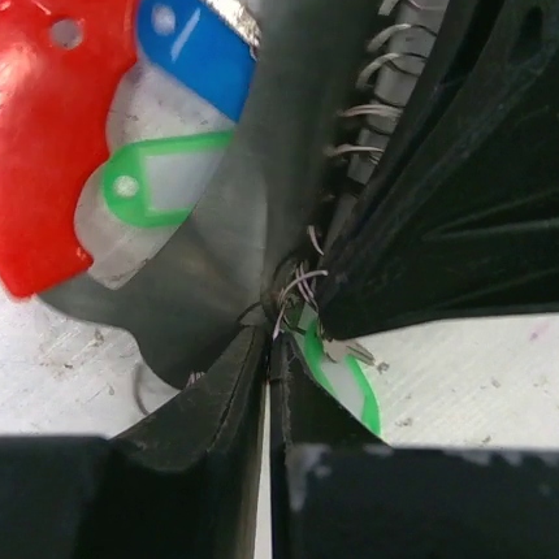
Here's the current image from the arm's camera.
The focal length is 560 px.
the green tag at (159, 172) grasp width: 0.03 meters
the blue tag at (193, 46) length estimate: 0.03 meters
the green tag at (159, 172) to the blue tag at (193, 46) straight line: 0.03 meters
